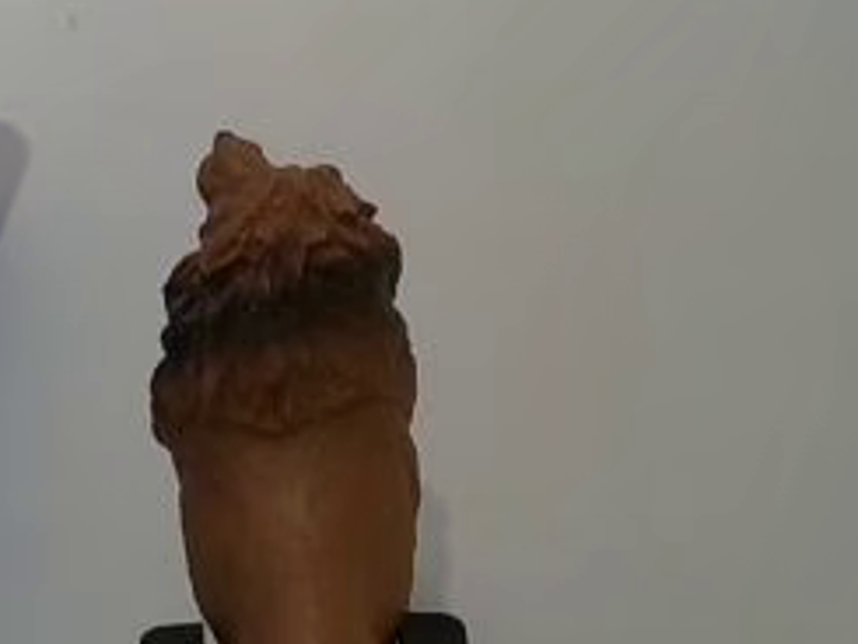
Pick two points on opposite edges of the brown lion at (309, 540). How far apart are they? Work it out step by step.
True size ≈ 2.8 cm
Opposite edges: (183, 540), (418, 540)
Size in the image = 418 - 183 = 235 px
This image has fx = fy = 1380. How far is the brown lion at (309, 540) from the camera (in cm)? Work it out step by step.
Depth = focal length * true size / size in the image = 1380 * 2.8 / 235 = 16.4 cm
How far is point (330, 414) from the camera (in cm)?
16.5
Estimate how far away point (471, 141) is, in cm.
28.1
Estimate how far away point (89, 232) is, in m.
0.268
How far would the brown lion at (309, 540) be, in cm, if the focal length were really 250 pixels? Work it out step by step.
Depth = focal length * true size / size in the image = 250 * 2.8 / 235 = 3.0 cm
